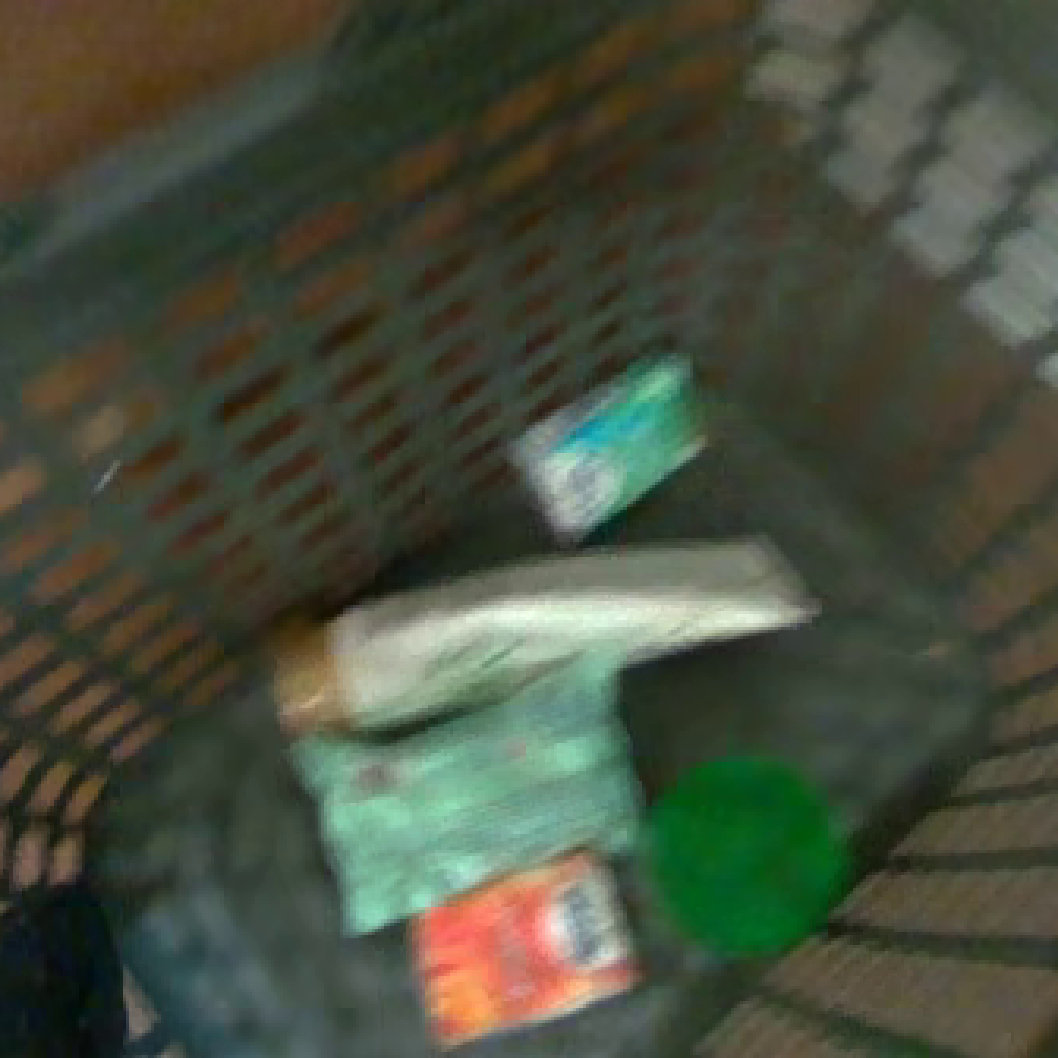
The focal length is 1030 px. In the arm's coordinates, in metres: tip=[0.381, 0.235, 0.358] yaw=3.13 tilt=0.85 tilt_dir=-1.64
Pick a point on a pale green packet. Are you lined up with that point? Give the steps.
Pale green packet: pixel (455, 804)
Going straight down, the gripper lands at: (572, 975)
Error right in the image: about -0.048 m
Error up in the image: about 0.062 m
Image right, in the arm's axes = (cos(yaw), sin(yaw)) = (cos(3.13), sin(3.13)) = (-1.000, 0.012)
Image up, in the arm's axes = (-sin(yaw), cos(yaw)) = (-0.012, -1.000)
Move = error right * image right + error up * image up = -0.048 * (-1.000, 0.012) + 0.062 * (-0.012, -1.000) = (0.047, -0.063) m
New position = tip + move = (0.381, 0.235) + (0.047, -0.063) = (0.428, 0.172) m
Distance to move = sqrt(0.047^2 + (-0.063)^2) = 0.079 m
Lined up (within 0.02 m)? 0.079 >= 0.02, so no
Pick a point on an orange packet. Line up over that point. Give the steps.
Orange packet: pixel (524, 949)
Going straight down, the gripper lands at: (572, 975)
Error right in the image: about -0.018 m
Error up in the image: about 0.009 m
Image right, in the arm's axes = (cos(yaw), sin(yaw)) = (cos(3.13), sin(3.13)) = (-1.000, 0.012)
Image up, in the arm's axes = (-sin(yaw), cos(yaw)) = (-0.012, -1.000)
Move = error right * image right + error up * image up = -0.018 * (-1.000, 0.012) + 0.009 * (-0.012, -1.000) = (0.018, -0.009) m
New position = tip + move = (0.381, 0.235) + (0.018, -0.009) = (0.399, 0.226) m
Distance to move = sqrt(0.018^2 + (-0.009)^2) = 0.02012 m
Lined up to begin with (within 0.02 m)? 0.02012 >= 0.02, so no
